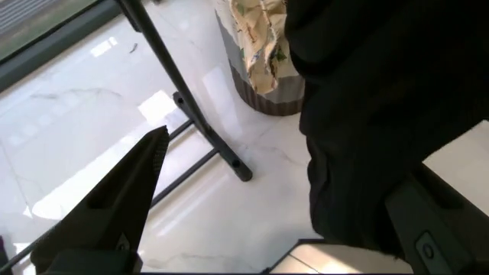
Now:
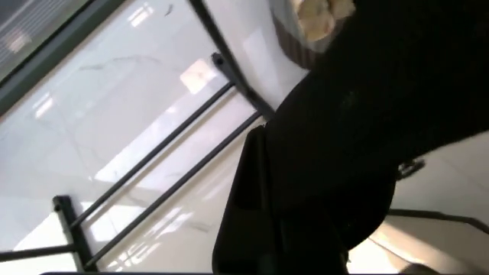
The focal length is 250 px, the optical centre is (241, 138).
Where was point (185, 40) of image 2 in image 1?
[147, 77]
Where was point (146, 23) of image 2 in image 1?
[109, 57]
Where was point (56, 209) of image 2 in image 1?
out of view
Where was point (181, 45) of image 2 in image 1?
[143, 81]
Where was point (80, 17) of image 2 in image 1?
[37, 45]
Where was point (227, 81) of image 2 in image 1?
[186, 119]
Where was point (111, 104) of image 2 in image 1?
[63, 135]
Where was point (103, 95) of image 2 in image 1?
[55, 125]
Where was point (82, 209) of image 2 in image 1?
[15, 251]
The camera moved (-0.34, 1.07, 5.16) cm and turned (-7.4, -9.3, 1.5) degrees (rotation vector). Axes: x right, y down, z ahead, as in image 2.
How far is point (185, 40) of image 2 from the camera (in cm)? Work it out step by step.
Match in image 1: (147, 77)
Lens distortion: small
With the camera's turn undone = (147, 77) rotated by (7.4, 9.3, -1.5) degrees = (186, 47)
Disparity in y = 47 - 40 = 7 px, too small to triangulate
Depth by eye ~ 97.2 cm
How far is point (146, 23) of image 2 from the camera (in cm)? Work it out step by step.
Match in image 1: (109, 57)
Lens distortion: small
With the camera's turn undone = (109, 57) rotated by (7.4, 9.3, -1.5) degrees = (150, 30)
Disparity in y = 30 - 23 = 7 px, too small to triangulate
Depth by eye ~ 106.1 cm
